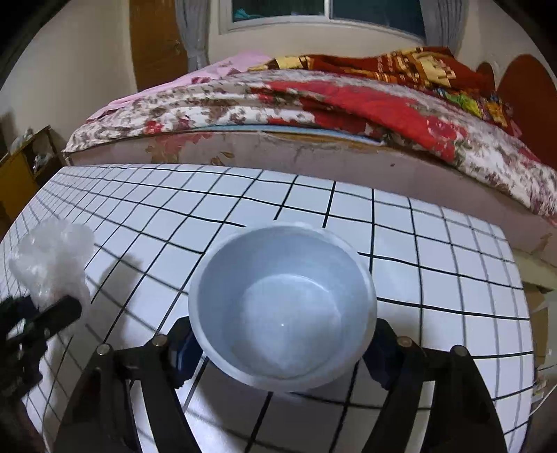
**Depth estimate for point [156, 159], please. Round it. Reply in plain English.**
Measured from the camera, point [156, 159] is 36 centimetres away.

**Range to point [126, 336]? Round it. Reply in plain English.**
From the lens, point [126, 336] is about 12 centimetres away.

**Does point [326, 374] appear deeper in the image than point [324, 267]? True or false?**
False

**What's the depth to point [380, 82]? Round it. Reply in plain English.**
The estimated depth of point [380, 82] from the camera is 56 centimetres.

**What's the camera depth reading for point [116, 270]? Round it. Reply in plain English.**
The depth at point [116, 270] is 17 centimetres.

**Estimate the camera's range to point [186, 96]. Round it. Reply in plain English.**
From the viewpoint of this photo, point [186, 96] is 30 centimetres away.

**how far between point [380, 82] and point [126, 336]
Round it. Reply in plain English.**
The Euclidean distance from point [380, 82] to point [126, 336] measures 92 centimetres.

